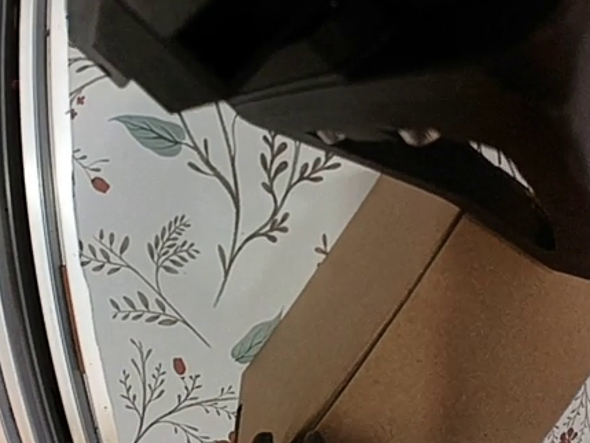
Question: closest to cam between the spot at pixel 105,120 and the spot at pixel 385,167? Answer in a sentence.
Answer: Measured from the camera, the closer of the spot at pixel 105,120 and the spot at pixel 385,167 is the spot at pixel 385,167.

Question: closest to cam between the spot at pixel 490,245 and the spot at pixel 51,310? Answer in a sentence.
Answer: Measured from the camera, the closer of the spot at pixel 490,245 and the spot at pixel 51,310 is the spot at pixel 490,245.

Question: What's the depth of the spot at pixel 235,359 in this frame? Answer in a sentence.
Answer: Along the camera's viewing axis, the spot at pixel 235,359 is 0.202m out.

